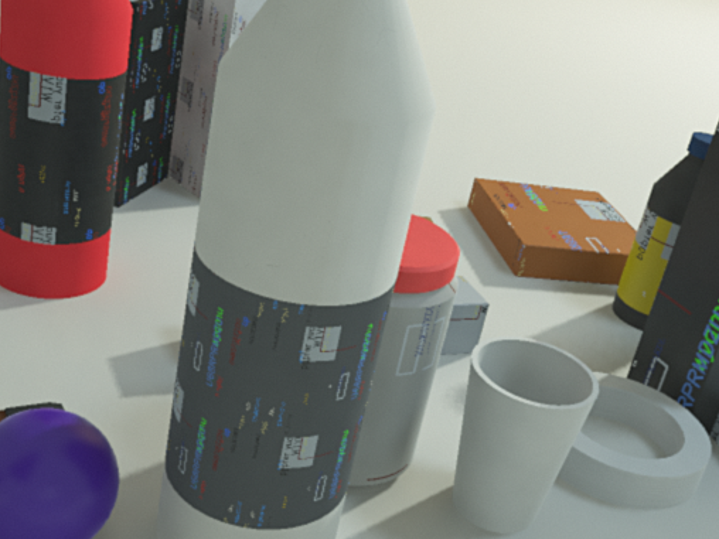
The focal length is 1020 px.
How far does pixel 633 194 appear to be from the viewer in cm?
108.7

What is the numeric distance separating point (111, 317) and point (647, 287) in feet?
1.317

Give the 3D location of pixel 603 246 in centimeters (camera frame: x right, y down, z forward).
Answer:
(20.7, -1.9, 85.4)

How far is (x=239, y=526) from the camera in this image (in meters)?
0.451

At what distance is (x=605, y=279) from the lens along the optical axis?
2.810ft

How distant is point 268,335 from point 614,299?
0.475 meters

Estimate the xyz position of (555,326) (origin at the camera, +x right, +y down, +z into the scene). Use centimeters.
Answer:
(15.0, 4.3, 77.2)

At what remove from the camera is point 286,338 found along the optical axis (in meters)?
0.408

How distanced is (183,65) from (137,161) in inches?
3.59

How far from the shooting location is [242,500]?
0.444 metres

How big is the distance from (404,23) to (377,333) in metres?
0.131

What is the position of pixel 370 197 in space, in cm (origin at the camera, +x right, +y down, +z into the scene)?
(0.4, -2.8, 38.8)

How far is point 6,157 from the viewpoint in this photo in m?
0.632

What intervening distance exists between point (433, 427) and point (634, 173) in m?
0.635

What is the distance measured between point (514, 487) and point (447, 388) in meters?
0.145

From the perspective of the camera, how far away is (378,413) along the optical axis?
1.726 ft

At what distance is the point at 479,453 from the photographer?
52.5cm

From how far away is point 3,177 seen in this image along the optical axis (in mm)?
639
